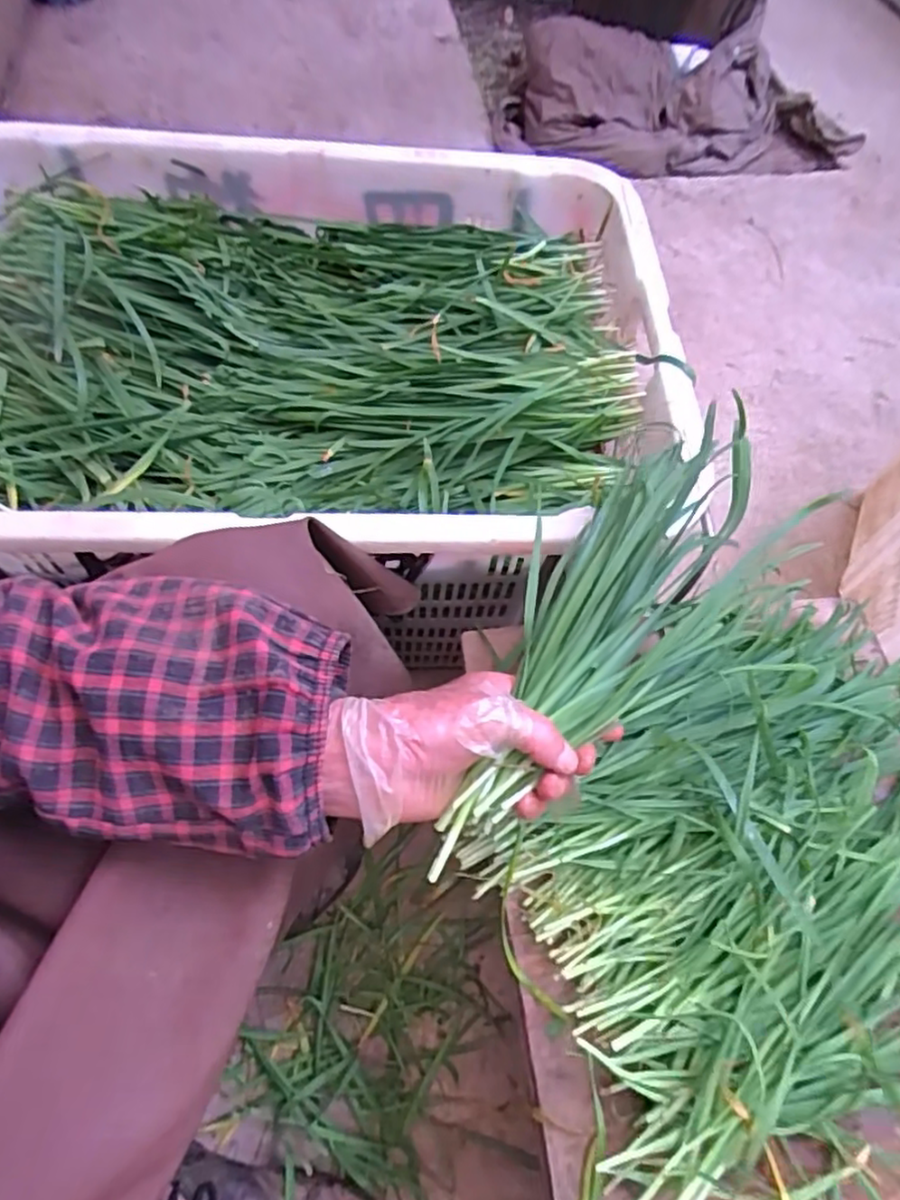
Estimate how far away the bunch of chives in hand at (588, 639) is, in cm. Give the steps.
Endpoints: (711, 407), (461, 845)
Physical size ~ 30.0 cm
Size in the image = sqrt((711 - 461)**2 + (845 - 407)**2) = 504 px
Focal length ~ 680 px
Depth = focal length * physical size / size in the image = 680 * 30.0 / 504 = 40.5 cm
